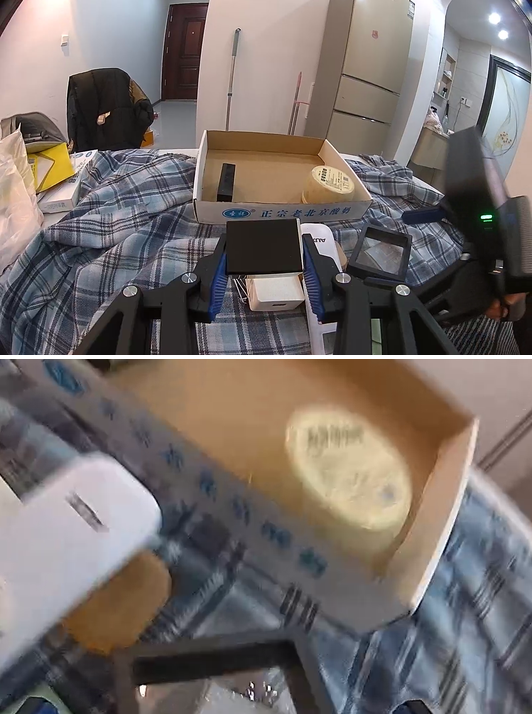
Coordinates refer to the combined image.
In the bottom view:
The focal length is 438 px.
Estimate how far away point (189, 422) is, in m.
0.225
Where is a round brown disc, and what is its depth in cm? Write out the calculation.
Location: (117, 605)
Edges: (80, 646), (168, 568)
Apparent size = sqrt((168 - 80)^2 + (646 - 568)^2) = 118 px
True size: about 4.3 cm
Distance = focal length * true size / apparent size = 438 * 4.3 / 118 = 16.0 cm
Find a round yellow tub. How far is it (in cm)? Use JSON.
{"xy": [348, 477], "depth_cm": 17.3}
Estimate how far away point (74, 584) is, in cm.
13.0
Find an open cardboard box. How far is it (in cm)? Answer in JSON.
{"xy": [437, 527], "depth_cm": 20.2}
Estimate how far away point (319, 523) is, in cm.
16.8
